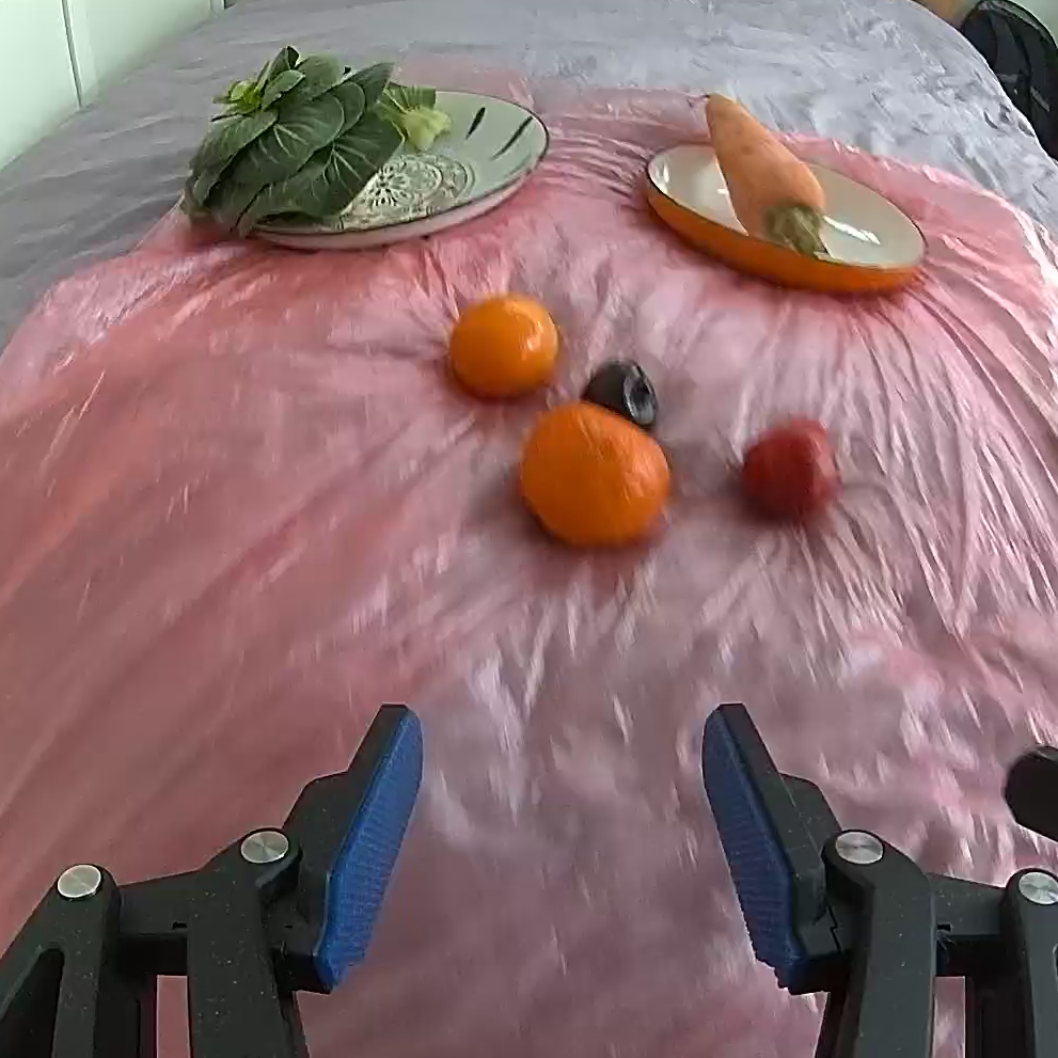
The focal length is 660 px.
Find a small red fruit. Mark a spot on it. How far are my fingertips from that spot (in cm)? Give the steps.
Where the fingertips would meet: at (554, 721), depth ~ 13.1 cm
Small red fruit: at (787, 463), depth ~ 19.5 cm
Ahead = object depth - fingertip depth = 19.5 - 13.1 = 6.4 cm
Right of the fingertips ~ 7.2 cm
Down from the fingertips ~ -6.2 cm
Total distance = sqrt(ahead**2 + right**2 + down**2) = sqrt(6.4**2 + 7.2**2 + (-6.2)**2) = 11.5 cm
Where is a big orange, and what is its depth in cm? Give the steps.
Pixel: (597, 483)
Edge pixels: (523, 449), (662, 509)
Apparent size = sqrt((662 - 523)**2 + (509 - 449)**2) = 151 px
Actual size ~ 4.4 cm
Distance = focal length * actual size / apparent size = 660 * 4.4 / 151 = 19.2 cm
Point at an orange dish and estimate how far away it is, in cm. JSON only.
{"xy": [875, 247], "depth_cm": 31.4}
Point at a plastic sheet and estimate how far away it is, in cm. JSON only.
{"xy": [223, 517], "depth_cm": 17.4}
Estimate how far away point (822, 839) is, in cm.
7.7
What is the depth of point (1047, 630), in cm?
18.0
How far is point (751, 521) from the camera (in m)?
0.205
